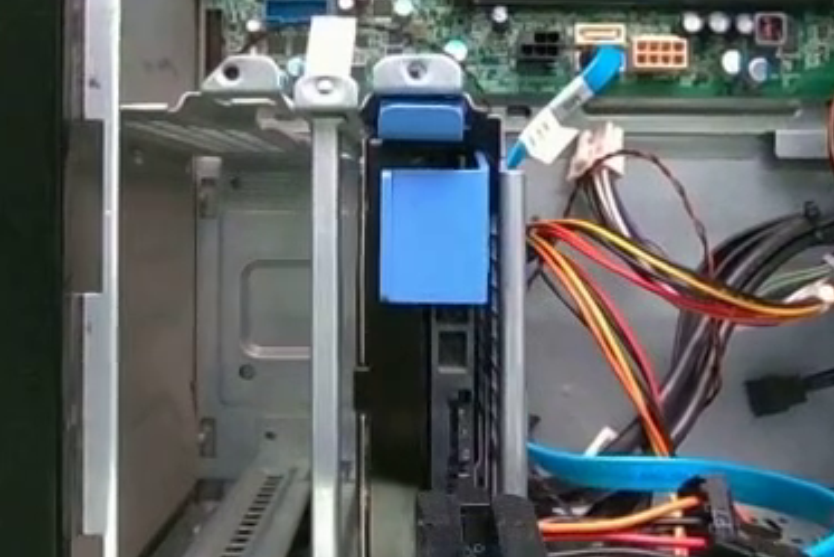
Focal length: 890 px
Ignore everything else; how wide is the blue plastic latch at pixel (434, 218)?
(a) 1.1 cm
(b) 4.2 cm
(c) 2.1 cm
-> (c) 2.1 cm
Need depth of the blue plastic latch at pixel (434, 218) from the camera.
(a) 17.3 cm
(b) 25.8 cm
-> (a) 17.3 cm
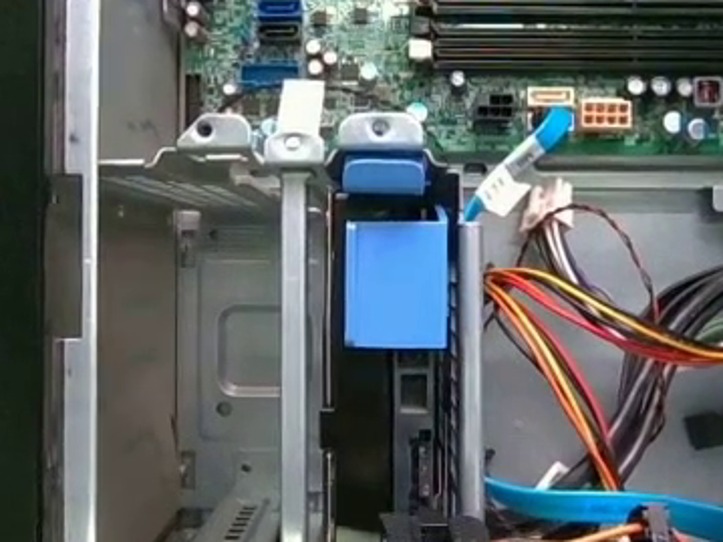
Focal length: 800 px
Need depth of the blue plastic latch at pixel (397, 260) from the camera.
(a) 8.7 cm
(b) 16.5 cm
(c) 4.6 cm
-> (b) 16.5 cm
